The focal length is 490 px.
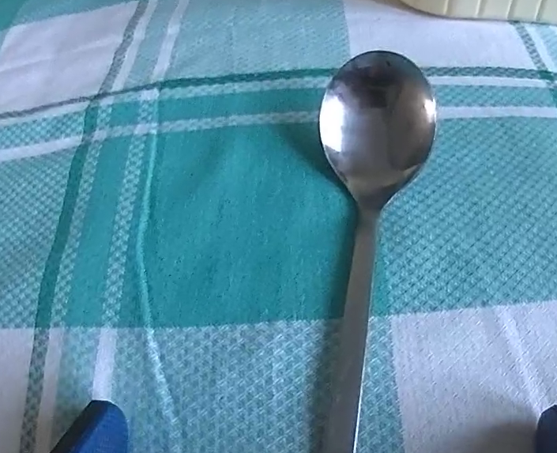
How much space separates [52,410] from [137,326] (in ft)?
0.108

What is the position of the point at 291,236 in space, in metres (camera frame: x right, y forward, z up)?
(0.003, 0.134, -0.003)

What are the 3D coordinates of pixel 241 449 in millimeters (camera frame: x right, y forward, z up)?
(-9, 103, -50)

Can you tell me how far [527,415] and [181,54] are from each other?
175 millimetres

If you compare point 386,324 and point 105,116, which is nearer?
point 386,324

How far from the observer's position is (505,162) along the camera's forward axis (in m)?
0.144

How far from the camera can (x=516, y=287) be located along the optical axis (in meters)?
0.119

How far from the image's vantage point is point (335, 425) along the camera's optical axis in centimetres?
10.4

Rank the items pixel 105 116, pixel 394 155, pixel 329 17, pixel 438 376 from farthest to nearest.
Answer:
pixel 329 17 → pixel 105 116 → pixel 394 155 → pixel 438 376

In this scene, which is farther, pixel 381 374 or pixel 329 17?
pixel 329 17

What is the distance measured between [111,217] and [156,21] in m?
0.109

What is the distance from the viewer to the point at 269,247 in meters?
0.133

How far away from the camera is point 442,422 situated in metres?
0.102

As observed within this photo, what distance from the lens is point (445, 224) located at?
5.19 inches

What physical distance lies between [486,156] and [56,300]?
139 millimetres

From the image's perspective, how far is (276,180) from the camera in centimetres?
14.6

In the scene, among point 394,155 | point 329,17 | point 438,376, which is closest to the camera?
point 438,376

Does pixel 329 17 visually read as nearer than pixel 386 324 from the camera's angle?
No

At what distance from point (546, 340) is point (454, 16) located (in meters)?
0.146

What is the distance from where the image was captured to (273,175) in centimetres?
14.7

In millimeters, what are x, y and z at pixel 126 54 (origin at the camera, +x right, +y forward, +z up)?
(-65, 192, 73)

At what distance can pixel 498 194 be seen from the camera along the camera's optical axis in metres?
0.136

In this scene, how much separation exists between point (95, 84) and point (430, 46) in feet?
0.442
